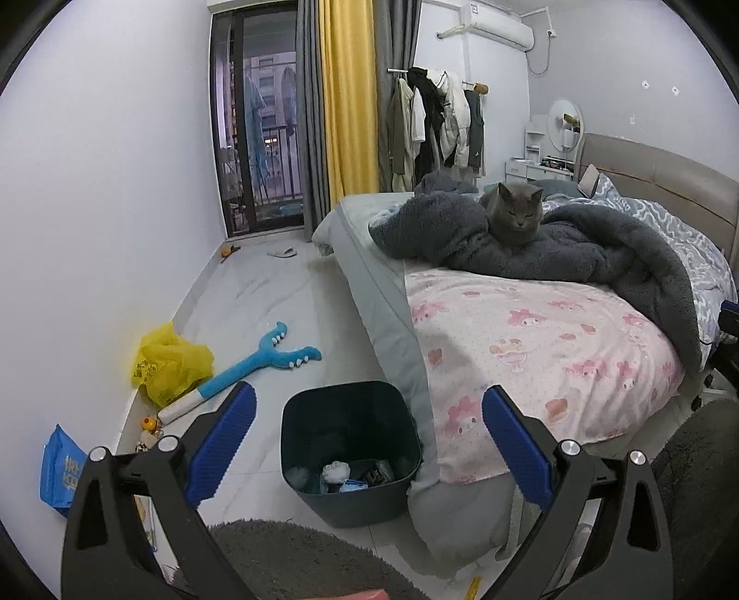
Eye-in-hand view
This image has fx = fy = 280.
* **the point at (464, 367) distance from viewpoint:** 35.2cm
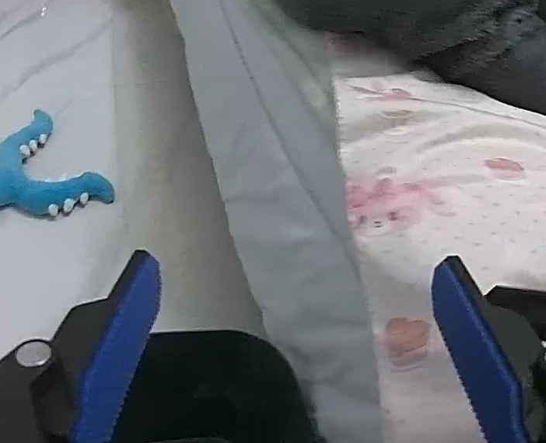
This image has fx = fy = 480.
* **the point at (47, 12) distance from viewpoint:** 122.7cm
